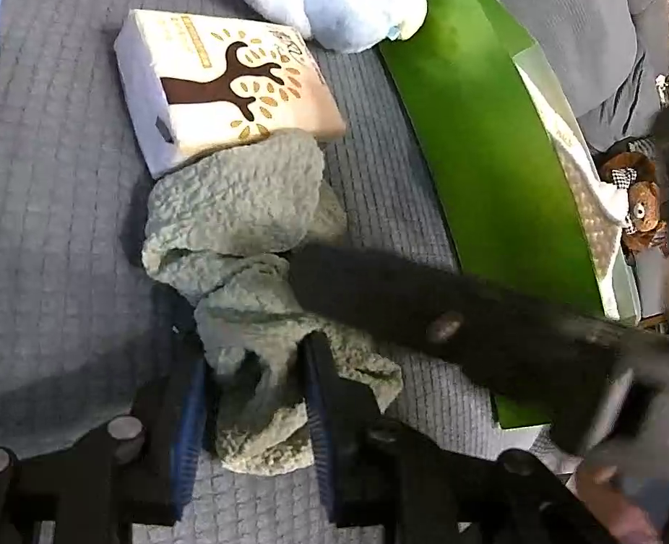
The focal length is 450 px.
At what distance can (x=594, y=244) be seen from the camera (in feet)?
0.604

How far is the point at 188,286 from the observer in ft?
0.373

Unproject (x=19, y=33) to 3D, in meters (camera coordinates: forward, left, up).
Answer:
(0.101, 0.099, 0.076)

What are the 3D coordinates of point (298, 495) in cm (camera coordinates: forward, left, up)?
(13.3, 0.9, -7.4)

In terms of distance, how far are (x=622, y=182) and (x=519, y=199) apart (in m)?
1.233

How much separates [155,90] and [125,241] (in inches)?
1.75

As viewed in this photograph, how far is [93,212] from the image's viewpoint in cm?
11.0

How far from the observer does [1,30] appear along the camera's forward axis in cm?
9.6

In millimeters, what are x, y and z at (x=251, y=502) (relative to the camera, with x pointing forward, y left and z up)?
(121, 22, -71)

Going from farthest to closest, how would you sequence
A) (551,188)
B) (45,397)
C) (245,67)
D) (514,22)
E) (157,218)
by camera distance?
1. (514,22)
2. (551,188)
3. (245,67)
4. (157,218)
5. (45,397)

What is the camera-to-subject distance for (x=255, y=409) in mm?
106

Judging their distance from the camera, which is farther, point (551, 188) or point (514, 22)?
point (514, 22)

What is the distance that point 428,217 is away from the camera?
230mm

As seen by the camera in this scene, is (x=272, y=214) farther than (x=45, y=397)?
Yes

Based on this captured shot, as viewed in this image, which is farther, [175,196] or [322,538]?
[322,538]

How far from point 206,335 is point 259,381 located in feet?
0.058

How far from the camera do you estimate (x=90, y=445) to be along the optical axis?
67 millimetres

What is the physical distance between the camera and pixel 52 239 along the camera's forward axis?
10.0cm

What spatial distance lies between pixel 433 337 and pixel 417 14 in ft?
0.576

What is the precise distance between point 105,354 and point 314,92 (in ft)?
0.368

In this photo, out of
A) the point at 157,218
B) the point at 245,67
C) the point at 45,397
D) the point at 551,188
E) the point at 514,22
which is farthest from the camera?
the point at 514,22

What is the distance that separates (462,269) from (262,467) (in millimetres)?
161

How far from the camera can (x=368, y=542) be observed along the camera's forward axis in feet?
0.493
